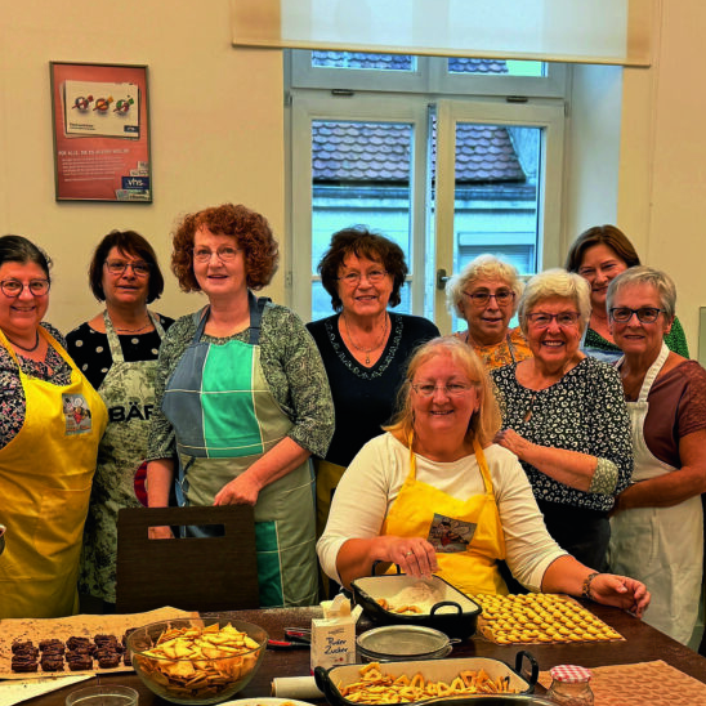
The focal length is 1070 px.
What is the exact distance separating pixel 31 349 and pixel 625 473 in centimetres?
160

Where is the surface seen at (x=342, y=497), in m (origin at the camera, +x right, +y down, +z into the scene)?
(-0.02, 0.33, 2.43)

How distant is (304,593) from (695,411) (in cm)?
117

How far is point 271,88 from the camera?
386 cm

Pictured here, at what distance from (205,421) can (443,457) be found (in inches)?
28.6

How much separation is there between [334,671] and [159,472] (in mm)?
1363

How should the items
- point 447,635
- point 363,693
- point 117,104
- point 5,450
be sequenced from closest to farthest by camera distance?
point 363,693 → point 447,635 → point 5,450 → point 117,104

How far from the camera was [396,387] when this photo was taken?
304 cm

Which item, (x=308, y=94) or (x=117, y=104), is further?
(x=308, y=94)

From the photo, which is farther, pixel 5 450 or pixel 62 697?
pixel 5 450

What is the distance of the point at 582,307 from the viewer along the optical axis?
2774mm

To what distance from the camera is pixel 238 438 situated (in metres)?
2.87

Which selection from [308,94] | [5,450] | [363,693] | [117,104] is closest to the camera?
[363,693]

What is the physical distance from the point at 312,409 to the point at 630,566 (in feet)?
3.27

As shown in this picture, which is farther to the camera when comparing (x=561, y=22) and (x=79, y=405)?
(x=561, y=22)

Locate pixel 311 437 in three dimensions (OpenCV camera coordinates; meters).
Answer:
(-0.11, 0.23, 2.85)

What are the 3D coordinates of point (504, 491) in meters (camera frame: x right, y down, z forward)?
(0.35, 0.32, 2.44)

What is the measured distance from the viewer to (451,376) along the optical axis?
2406mm

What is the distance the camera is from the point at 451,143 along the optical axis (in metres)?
4.50

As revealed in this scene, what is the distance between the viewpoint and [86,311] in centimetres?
371

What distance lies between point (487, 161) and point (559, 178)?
33 centimetres

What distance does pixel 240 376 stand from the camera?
2859 mm

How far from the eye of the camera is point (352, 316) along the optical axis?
3107 millimetres
